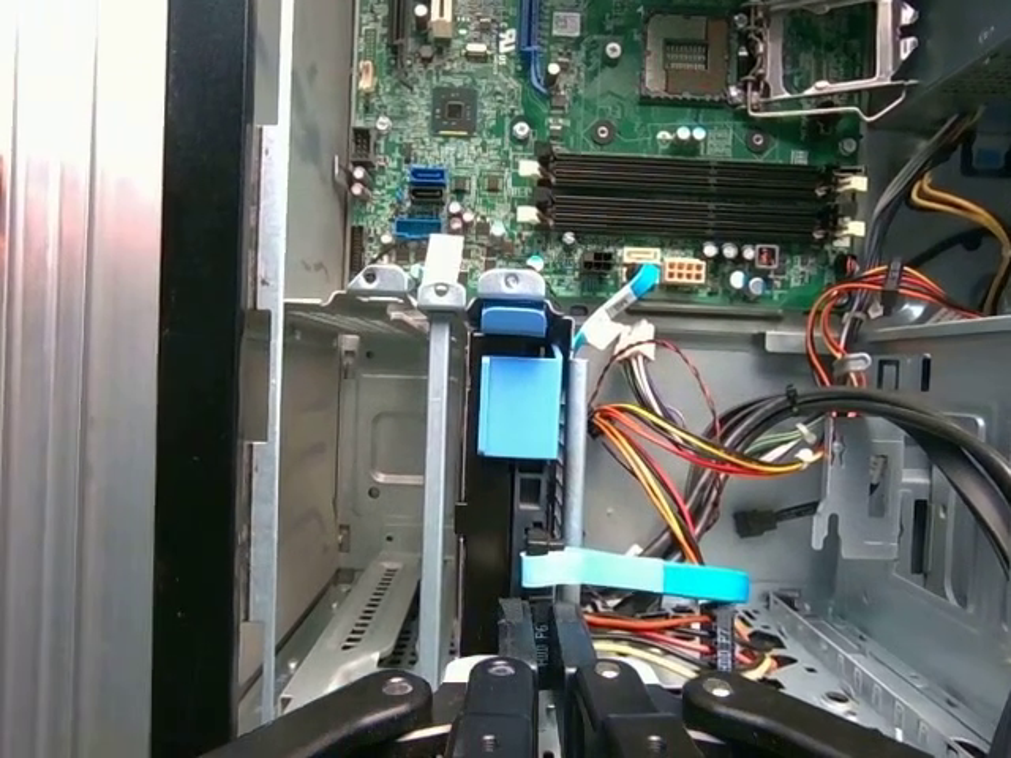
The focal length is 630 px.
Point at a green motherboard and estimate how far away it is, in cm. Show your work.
Position in the image: (574, 106)
Edges: (354, 142), (857, 157)
Apparent size = sqrt((857 - 354)^2 + (157 - 142)^2) = 503 px
True size: about 24.5 cm
Depth = focal length * true size / apparent size = 630 * 24.5 / 503 = 30.7 cm
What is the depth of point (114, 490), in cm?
32.8
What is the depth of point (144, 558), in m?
0.33
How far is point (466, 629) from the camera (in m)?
0.17
